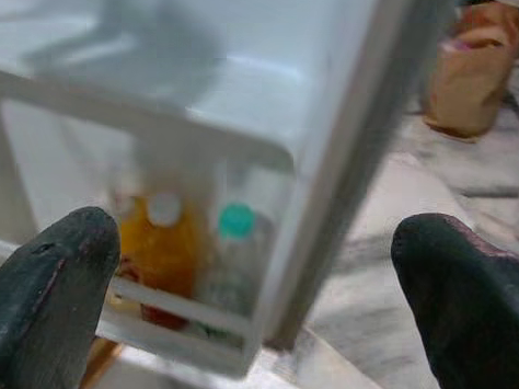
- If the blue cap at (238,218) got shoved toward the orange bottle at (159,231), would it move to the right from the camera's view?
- no
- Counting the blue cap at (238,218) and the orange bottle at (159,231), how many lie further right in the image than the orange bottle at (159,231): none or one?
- one
